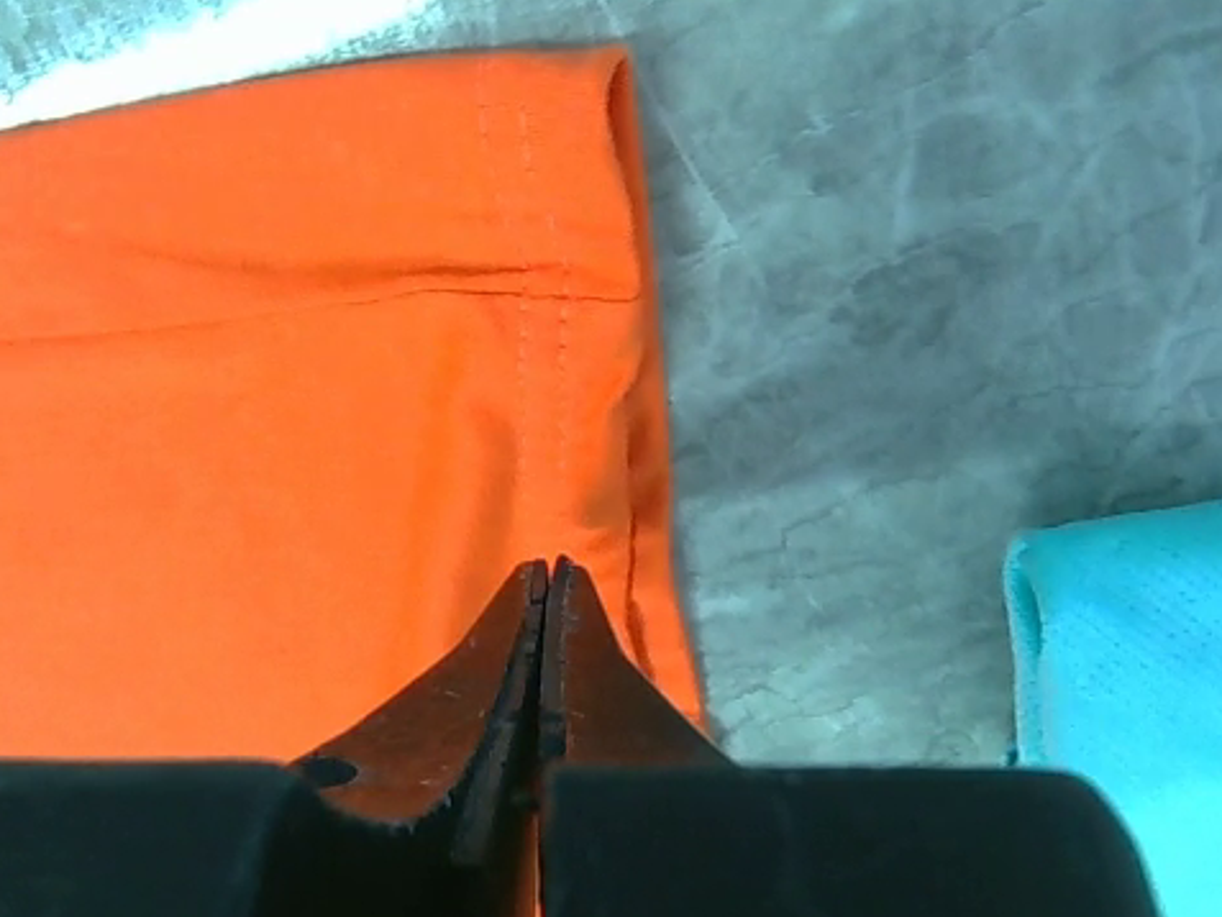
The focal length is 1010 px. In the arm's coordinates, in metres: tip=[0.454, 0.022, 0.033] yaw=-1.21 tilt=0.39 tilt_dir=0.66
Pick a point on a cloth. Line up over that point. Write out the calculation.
Cloth: pixel (1200, 646)
Going straight down, the gripper lands at: (563, 545)
Error right in the image: about 0.090 m
Error up in the image: about 0.001 m
Image right, in the arm's axes = (cos(yaw), sin(yaw)) = (cos(-1.21), sin(-1.21)) = (0.353, -0.936)
Image up, in the arm's axes = (-sin(yaw), cos(yaw)) = (0.936, 0.353)
Move = error right * image right + error up * image up = 0.090 * (0.353, -0.936) + 0.001 * (0.936, 0.353) = (0.033, -0.084) m
Target = tip + move = (0.454, 0.022) + (0.033, -0.084) = (0.487, -0.062) m
Length of the move = sqrt(0.033^2 + (-0.084)^2) = 0.090 m
Lined up already (within 0.02 m)? 0.090 >= 0.02, so no
